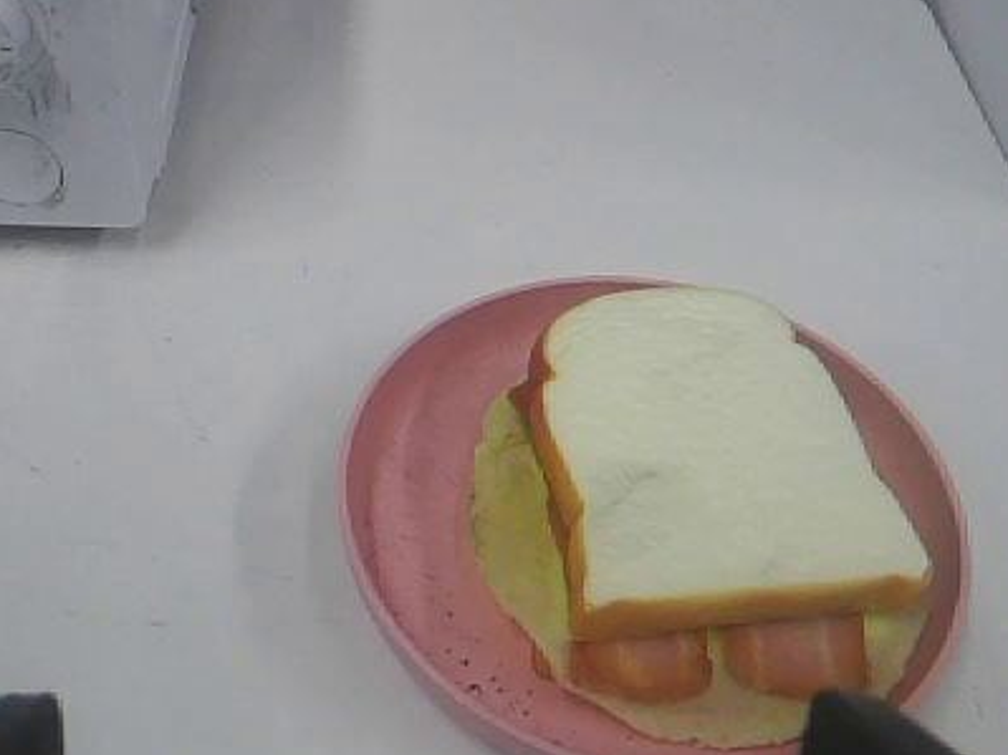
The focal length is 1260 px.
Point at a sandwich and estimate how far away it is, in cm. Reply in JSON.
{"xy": [706, 561], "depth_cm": 37.5}
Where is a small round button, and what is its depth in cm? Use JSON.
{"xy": [11, 165], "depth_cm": 48.8}
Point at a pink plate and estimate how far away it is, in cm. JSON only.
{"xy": [415, 430], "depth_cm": 45.5}
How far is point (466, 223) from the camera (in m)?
0.551
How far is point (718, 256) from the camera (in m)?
0.546
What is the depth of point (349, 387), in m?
0.485
